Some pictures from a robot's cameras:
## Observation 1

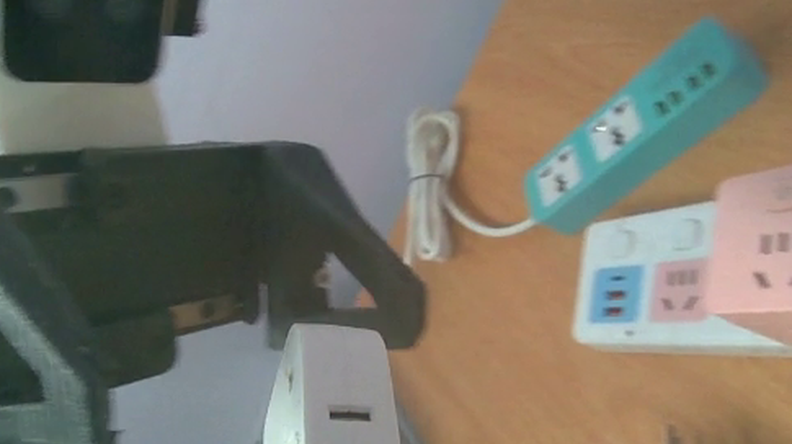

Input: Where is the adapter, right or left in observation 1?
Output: Right.
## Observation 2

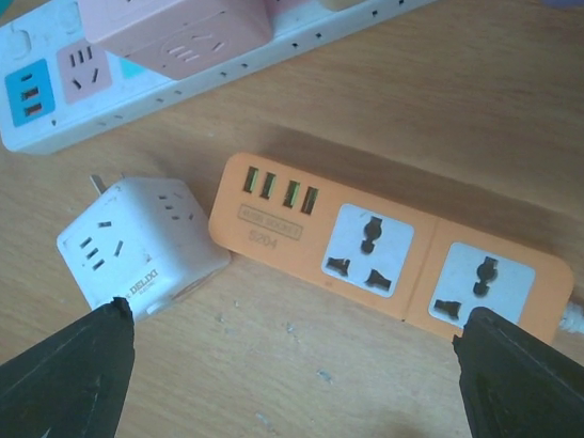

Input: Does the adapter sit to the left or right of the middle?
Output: Right.
